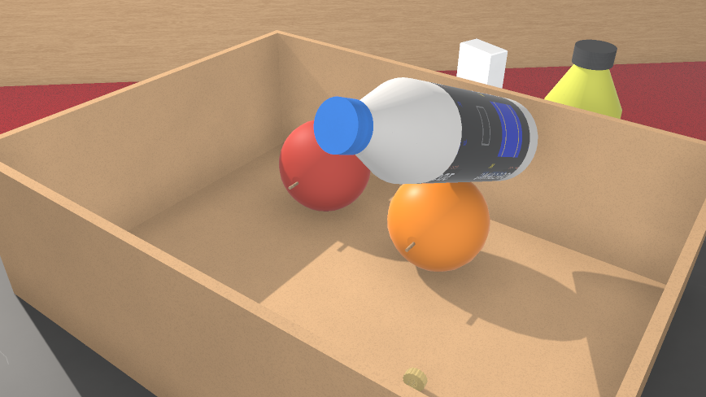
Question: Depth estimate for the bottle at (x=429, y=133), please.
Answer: About 348 millimeters.

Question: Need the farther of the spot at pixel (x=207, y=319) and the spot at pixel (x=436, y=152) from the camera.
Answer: The spot at pixel (x=436, y=152), by depth.

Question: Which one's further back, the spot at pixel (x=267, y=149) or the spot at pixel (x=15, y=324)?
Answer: the spot at pixel (x=267, y=149)

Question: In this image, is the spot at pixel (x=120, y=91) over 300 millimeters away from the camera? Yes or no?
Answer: yes

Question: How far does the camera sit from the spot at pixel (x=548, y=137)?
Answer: 479 millimeters, roughly.

